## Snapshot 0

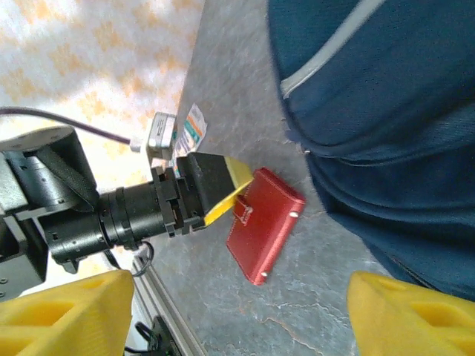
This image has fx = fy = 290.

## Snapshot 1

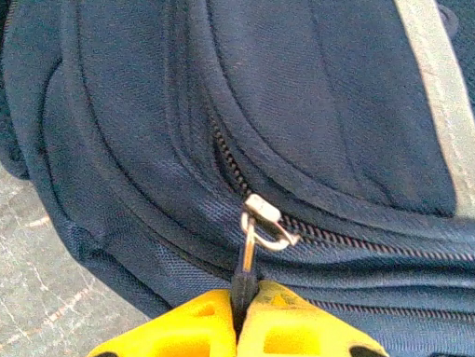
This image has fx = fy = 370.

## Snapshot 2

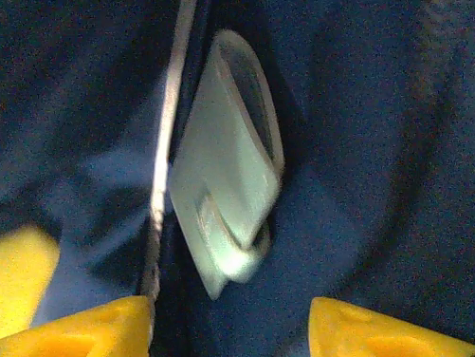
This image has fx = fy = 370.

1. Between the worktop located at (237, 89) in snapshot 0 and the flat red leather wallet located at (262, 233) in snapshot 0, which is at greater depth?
That would be the worktop.
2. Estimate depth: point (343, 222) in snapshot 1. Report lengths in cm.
9.6 cm, roughly.
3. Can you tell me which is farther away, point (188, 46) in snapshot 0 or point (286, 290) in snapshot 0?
point (188, 46) in snapshot 0
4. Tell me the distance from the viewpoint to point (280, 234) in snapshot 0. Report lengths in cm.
28.1 cm.
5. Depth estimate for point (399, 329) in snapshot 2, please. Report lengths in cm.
Point (399, 329) in snapshot 2 sits about 7.3 cm away.
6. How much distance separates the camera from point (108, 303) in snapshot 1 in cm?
20.6 cm or so.
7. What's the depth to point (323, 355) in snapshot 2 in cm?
About 8.2 cm.
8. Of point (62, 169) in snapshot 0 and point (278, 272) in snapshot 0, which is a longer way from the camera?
Farther: point (278, 272) in snapshot 0
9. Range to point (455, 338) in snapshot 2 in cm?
Looks like 7.2 cm.
